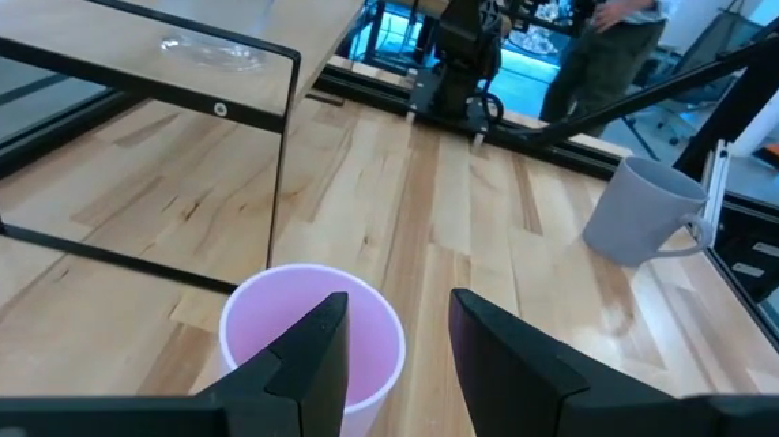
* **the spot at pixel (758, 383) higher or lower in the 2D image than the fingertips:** lower
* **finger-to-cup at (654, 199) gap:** 17.5 in
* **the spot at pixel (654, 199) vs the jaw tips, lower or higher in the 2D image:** higher
